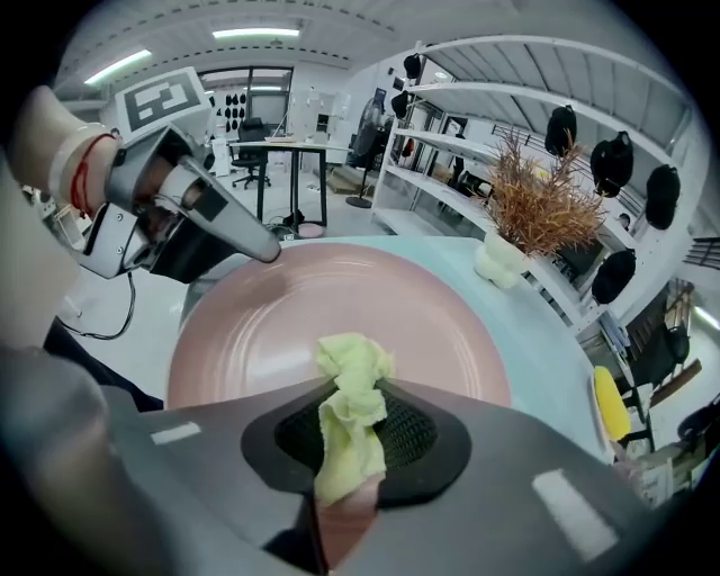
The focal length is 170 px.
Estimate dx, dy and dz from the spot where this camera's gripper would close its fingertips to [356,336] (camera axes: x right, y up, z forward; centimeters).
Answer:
(0.6, 2.1, 1.0)

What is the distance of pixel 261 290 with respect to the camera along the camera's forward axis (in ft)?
0.444

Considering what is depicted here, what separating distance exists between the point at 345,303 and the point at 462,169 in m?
2.601

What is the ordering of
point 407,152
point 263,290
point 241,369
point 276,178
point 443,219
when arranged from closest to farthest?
point 241,369 < point 263,290 < point 443,219 < point 276,178 < point 407,152

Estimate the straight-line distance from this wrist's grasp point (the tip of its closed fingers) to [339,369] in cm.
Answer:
0.6

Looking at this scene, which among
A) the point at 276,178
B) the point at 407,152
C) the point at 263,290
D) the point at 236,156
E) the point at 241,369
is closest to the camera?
the point at 241,369

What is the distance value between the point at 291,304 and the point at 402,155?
218.87 inches

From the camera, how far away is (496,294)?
0.246 m

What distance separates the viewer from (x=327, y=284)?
17.0 cm

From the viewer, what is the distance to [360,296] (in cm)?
17.1

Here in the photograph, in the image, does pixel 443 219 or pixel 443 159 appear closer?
pixel 443 219

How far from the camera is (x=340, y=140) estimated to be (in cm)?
305.8

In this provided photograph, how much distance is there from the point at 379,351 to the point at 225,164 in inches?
166.76

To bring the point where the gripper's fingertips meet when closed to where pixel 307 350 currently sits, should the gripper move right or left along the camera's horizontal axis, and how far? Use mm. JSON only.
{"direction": "left", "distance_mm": 33}

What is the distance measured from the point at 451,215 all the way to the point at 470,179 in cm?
58.8

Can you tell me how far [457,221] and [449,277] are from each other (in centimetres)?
210.4

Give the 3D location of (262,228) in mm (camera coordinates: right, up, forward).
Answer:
(-74, 48, 117)

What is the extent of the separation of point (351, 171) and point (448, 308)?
3.810 meters

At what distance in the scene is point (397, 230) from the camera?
149.2 cm

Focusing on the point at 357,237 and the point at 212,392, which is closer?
the point at 212,392

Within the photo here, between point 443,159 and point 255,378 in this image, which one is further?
point 443,159

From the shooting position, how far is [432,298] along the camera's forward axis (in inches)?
6.80

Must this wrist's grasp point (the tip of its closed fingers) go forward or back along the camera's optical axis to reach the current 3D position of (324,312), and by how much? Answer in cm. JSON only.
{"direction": "forward", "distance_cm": 4.6}

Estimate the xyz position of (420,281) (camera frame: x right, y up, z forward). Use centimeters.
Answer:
(6.8, 1.0, 17.9)

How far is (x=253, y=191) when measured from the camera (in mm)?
2028

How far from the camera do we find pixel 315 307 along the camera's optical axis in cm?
15.3

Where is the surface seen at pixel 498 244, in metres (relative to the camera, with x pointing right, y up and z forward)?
(0.230, 0.076, 0.225)
